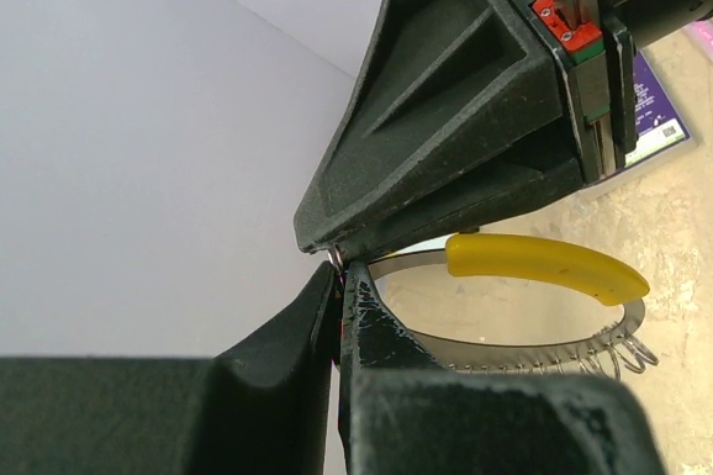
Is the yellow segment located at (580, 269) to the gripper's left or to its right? right
